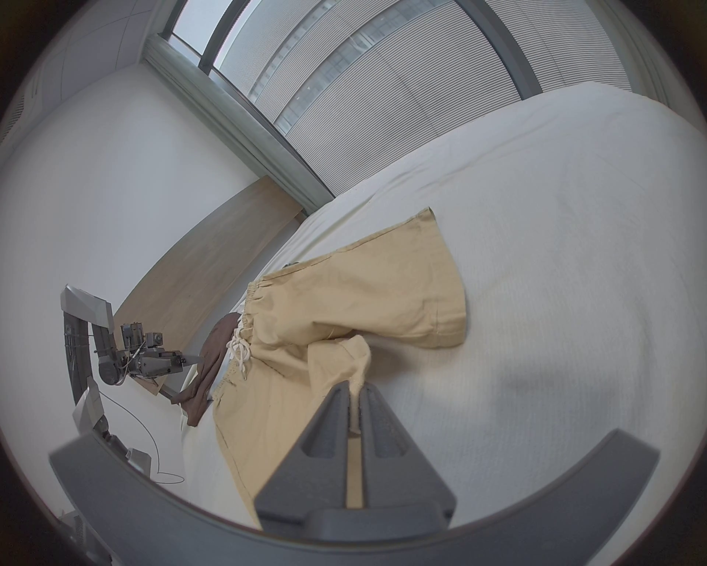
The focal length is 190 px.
Give me the depth of the spot at pixel (520, 274).
a) 6.6cm
b) 22.6cm
c) 3.6cm
d) 12.2cm
Answer: d
how far away is the spot at pixel (271, 334) from the spot at pixel (182, 251)
a) 210.3cm
b) 96.0cm
Answer: b
How far from the camera would you say the spot at pixel (509, 248) is?
a) 7.7cm
b) 14.4cm
c) 26.7cm
Answer: b
Work out whether the spot at pixel (441, 217) or the spot at pixel (271, 334) is the more distant one.
a) the spot at pixel (271, 334)
b) the spot at pixel (441, 217)
Answer: a
Can you tell how far the spot at pixel (426, 351) is from the camera?
a) 28.8cm
b) 58.2cm
c) 14.2cm
d) 117.9cm
Answer: c
